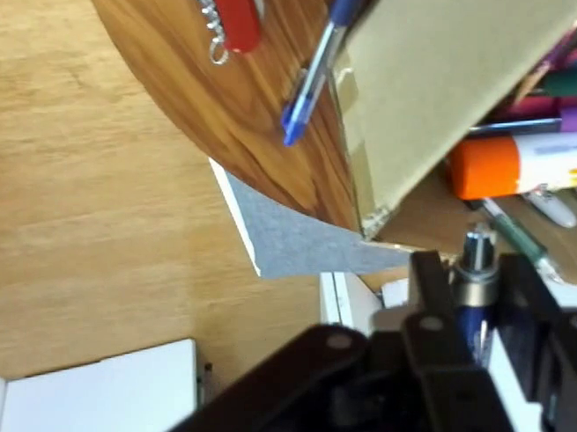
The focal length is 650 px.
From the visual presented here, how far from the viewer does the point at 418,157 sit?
234mm

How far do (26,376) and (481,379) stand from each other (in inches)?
116.85

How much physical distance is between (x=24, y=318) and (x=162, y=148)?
3.450 ft

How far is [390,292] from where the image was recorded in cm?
245.5

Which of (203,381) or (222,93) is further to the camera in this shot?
(203,381)

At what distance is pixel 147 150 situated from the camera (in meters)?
1.731

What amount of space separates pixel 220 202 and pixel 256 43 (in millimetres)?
1676

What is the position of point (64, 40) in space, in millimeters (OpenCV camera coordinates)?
(-465, -368, 1421)

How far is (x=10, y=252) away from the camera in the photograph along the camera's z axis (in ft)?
6.724

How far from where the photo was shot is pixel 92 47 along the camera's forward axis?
56.70 inches

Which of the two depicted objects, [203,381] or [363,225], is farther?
[203,381]

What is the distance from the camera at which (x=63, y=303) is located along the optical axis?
7.674ft

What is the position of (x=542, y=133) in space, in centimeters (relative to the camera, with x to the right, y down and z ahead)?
(11.4, -3.7, 28.0)

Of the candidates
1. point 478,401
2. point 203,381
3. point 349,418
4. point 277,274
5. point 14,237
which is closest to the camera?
point 478,401

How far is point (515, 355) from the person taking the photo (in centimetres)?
14.2

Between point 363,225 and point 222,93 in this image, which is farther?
point 222,93

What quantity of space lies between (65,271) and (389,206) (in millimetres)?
2074

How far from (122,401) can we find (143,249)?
33.44 inches

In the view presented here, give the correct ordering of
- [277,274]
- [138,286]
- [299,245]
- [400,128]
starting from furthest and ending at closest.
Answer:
[138,286], [277,274], [299,245], [400,128]

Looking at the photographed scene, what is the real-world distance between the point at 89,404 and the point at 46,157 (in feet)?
4.380

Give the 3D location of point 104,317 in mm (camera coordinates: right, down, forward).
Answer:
(-671, 374, 2457)

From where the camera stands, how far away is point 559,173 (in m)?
0.278

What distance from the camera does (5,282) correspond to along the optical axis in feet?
7.176
